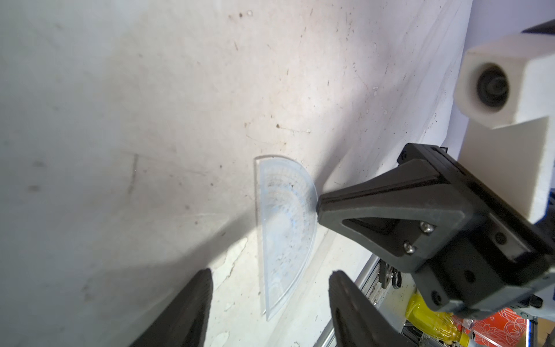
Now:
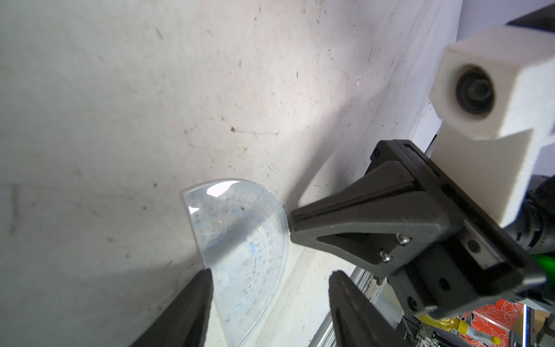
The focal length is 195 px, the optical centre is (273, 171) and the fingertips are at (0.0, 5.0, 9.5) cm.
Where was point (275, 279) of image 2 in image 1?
[303, 258]
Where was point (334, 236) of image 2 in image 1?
[358, 225]
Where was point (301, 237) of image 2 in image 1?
[328, 217]
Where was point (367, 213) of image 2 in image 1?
[392, 199]
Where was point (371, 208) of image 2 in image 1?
[396, 196]
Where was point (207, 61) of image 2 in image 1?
[265, 69]
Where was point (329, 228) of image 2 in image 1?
[355, 211]
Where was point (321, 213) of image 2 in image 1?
[348, 198]
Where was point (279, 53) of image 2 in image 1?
[316, 65]
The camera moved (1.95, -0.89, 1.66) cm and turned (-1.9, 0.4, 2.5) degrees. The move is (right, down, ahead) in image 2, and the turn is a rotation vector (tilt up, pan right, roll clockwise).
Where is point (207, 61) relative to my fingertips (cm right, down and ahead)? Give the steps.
In image 1: (265, 69)
Lens distortion: small
Without the rotation = (265, 69) rotated by (1.9, -0.4, -2.5) degrees = (259, 61)
Parallax in x = 259 − 207 = 52 px
Pixels from centre = 259 − 273 = -14 px
Depth = (focal length × move right − pixels from centre × move ahead) / parallax = (195 × 1.95 − (-14) × 1.66) / 52 = (380.25 − (-23.24)) / 52 = 403.49 / 52 = 7.8 cm
Right of the camera ≈ -2.6 cm
Down from the camera ≈ -4.1 cm
Offset = (right, down, depth) − fingertips = (-2.6, -4.1, 7.8) − (0.0, 5.0, 9.5) = (-2.6, -9.1, -1.7) cm
Is that point where the fingertips would close? no
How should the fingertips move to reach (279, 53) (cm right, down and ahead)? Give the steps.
In image 1: (316, 65)
Lens distortion: small
Without the rotation = (316, 65) rotated by (1.9, -0.4, -2.5) degrees = (310, 55)
Parallax in x = 310 − 279 = 31 px
Pixels from centre = 310 − 273 = 37 px
Depth = (focal length × move right − pixels from centre × move ahead) / parallax = (195 × 1.95 − 37 × 1.66) / 31 = (380.25 − 61.42) / 31 = 318.83 / 31 = 10.3 cm
Right of the camera ≈ 0.4 cm
Down from the camera ≈ -5.8 cm
Offset = (right, down, depth) − fingertips = (0.4, -5.8, 10.3) − (0.0, 5.0, 9.5) = (0.4, -10.8, 0.8) cm
Is that point where the fingertips would close? no
